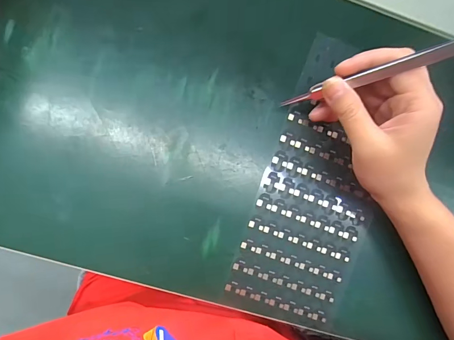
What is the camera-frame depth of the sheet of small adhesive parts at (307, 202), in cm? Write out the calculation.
Edge pixels: (352, 46), (254, 310)
Real size across the line of sight: about 26.0 cm
Apparent size = sqrt((352 - 254)^2 + (310 - 46)^2) = 282 px
Focal length: about 320 px
Distance from the camera = focal length * real size / apparent size = 320 * 26.0 / 282 = 29.5 cm
